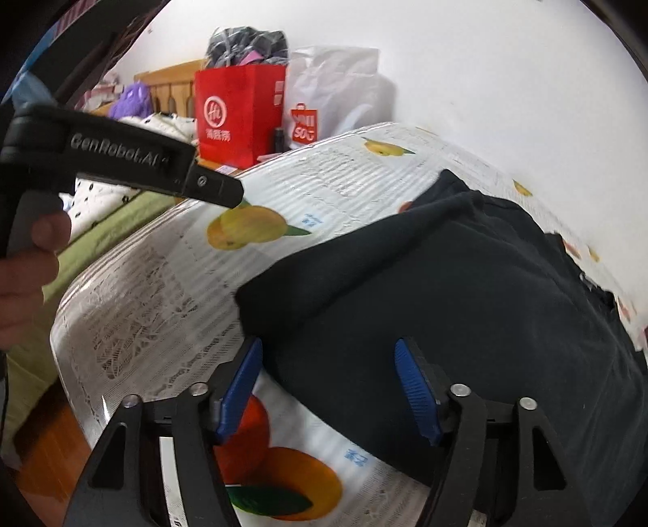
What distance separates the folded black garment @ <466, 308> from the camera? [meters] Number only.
0.148

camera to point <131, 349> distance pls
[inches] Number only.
4.1

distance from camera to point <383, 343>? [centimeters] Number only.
12.9

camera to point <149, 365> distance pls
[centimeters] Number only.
10.3

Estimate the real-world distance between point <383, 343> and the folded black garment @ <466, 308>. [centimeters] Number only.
6.7

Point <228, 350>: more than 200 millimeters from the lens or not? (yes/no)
No.

